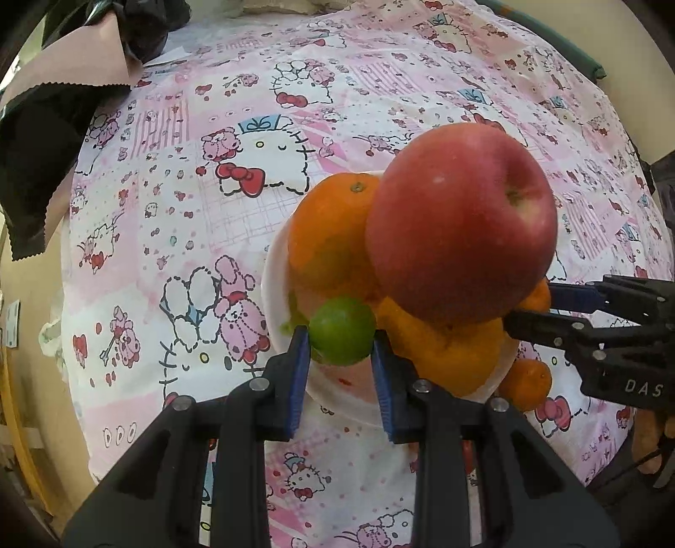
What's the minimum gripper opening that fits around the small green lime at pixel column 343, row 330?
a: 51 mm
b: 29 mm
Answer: b
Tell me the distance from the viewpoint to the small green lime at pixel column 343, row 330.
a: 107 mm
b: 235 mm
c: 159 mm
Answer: a
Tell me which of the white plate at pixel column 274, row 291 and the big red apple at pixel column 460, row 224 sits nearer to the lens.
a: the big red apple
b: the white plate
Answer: a
